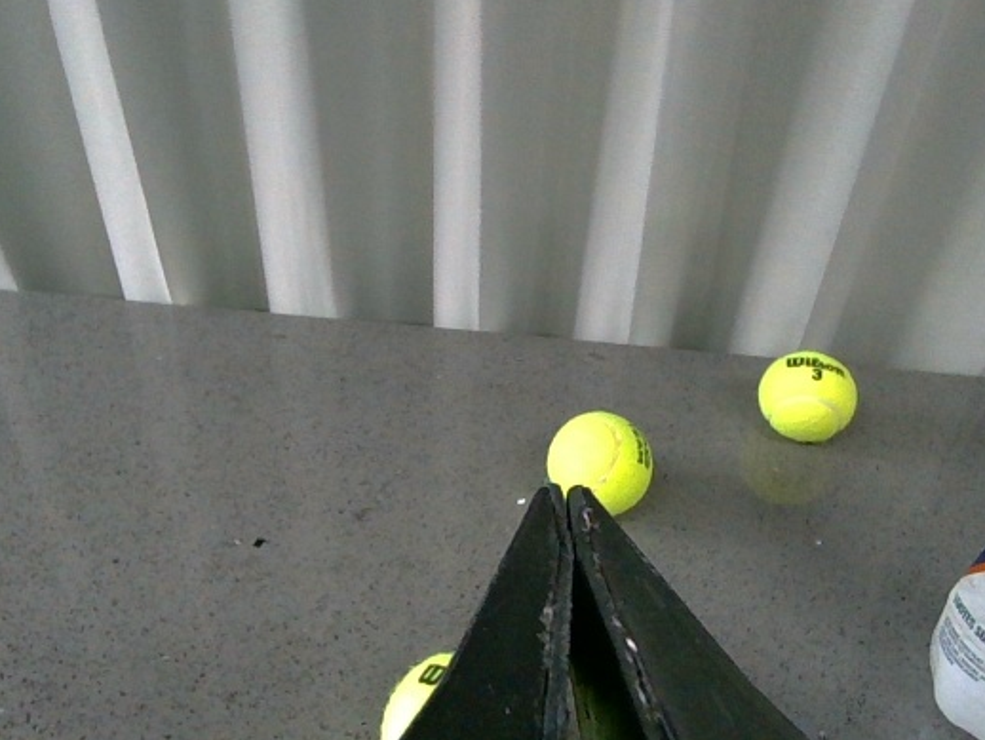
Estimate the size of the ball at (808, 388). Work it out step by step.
True size ≈ 6.7 cm
Edge pixels: (808, 352), (808, 442)
Apparent size = 442 - 352 = 90 px
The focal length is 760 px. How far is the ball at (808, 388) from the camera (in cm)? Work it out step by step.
Depth = focal length × true size / apparent size = 760 × 6.7 / 90 = 56.6 cm
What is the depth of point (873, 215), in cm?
61.3
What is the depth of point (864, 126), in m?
0.565
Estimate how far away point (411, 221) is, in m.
0.664
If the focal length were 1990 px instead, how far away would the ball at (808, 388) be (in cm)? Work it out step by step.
Depth = focal length × true size / apparent size = 1990 × 6.7 / 90 = 148.1 cm
